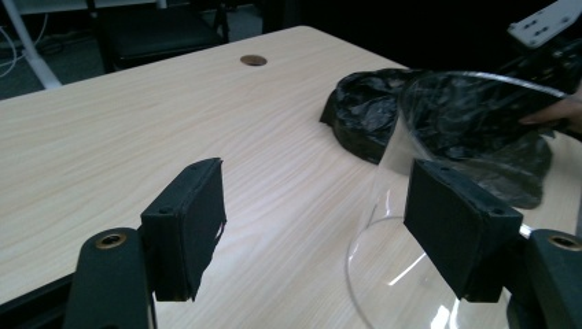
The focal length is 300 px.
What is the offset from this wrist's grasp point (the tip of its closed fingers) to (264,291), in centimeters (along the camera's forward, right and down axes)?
(12.5, -3.1, 9.4)

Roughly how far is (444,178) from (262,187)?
24.6cm

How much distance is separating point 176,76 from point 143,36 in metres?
0.74

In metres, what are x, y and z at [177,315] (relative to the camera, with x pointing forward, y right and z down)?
(0.217, -0.083, 0.111)

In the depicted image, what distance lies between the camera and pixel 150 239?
69 mm

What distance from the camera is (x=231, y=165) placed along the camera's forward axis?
0.34 m

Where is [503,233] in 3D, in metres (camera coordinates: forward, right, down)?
(0.068, 0.049, 0.016)

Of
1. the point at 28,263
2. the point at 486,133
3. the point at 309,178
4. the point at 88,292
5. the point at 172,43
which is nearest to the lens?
the point at 88,292

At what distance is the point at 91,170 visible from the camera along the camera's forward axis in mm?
307

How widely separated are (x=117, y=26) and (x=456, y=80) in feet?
4.06

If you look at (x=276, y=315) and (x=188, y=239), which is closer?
(x=188, y=239)

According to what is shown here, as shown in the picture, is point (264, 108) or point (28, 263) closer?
point (28, 263)

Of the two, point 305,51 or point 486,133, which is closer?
point 486,133

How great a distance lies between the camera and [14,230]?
0.25m

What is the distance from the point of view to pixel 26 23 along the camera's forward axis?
5.576ft

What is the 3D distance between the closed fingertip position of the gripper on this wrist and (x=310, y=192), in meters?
0.21

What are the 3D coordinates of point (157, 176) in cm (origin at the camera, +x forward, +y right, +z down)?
(31.3, -14.1, 1.2)

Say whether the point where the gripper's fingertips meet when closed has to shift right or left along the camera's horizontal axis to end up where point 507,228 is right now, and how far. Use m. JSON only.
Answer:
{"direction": "right", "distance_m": 0.040}

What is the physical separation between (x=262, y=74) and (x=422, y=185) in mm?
454

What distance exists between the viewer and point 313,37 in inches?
26.58

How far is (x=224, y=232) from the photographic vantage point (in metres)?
0.27

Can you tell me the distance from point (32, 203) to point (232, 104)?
0.828 feet

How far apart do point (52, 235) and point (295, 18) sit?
1.62m

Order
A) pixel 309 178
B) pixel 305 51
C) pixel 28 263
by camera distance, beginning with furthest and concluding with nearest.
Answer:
pixel 305 51 → pixel 309 178 → pixel 28 263

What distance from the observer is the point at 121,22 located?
1.11 metres

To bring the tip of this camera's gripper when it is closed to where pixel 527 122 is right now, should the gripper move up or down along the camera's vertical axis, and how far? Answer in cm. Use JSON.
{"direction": "up", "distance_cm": 3.7}

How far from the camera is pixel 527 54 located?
0.34 metres
